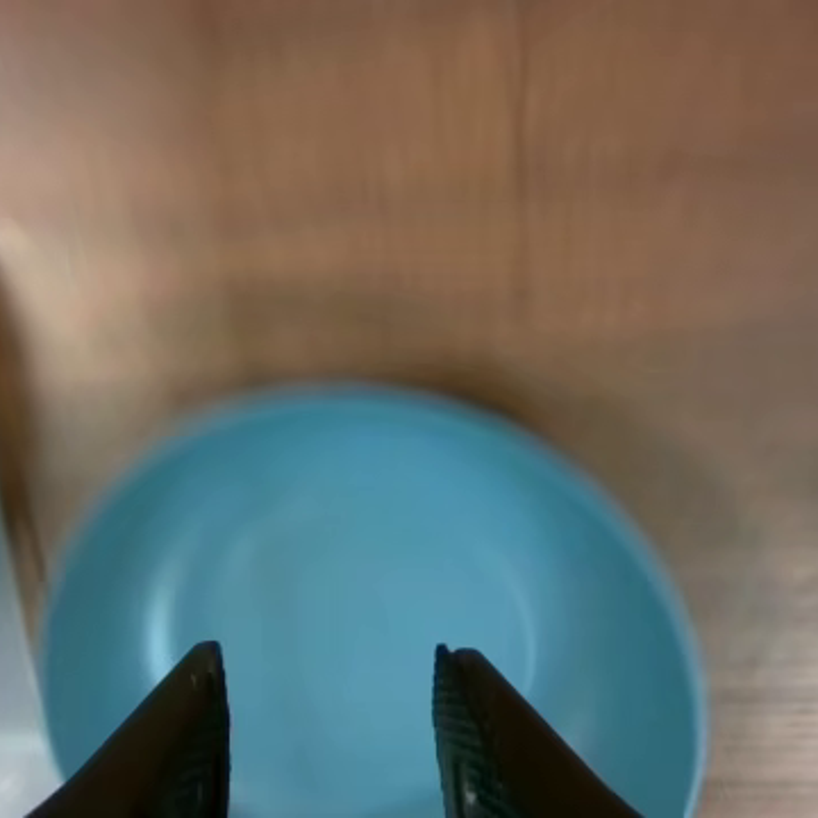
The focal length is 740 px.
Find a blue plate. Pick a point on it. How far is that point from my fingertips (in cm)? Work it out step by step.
Where the fingertips would meet: at (348, 677), depth ≈ 9.5 cm
Blue plate: at (353, 526), depth ≈ 26.1 cm
Ahead = object depth − fingertip depth = 26.1 − 9.5 = 16.6 cm
Right of the fingertips ≈ 0.1 cm
Down from the fingertips ≈ 0.7 cm
Distance = √(ahead² + right² + down²) = √(16.6² + 0.1² + 0.7²) = 16.6 cm
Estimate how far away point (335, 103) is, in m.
0.241
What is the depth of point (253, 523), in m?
0.266
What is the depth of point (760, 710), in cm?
24.9
